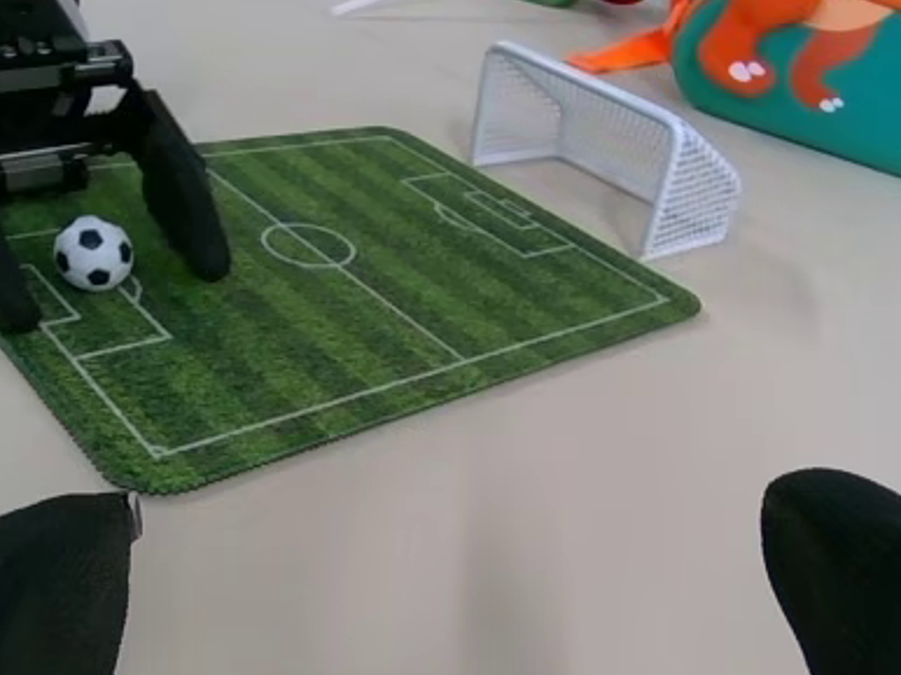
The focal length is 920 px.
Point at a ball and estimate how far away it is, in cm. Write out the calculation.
Pixel: (94, 251)
Edges: (54, 253), (131, 253)
Span in pixels = 131 − 54 = 77 px
Actual span ≈ 2.2 cm
Distance from the camera = focal length × actual span / span in pixels = 920 × 2.2 / 77 = 26.3 cm
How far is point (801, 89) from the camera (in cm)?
52.5
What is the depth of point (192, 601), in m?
0.190
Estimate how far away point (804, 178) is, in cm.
49.1
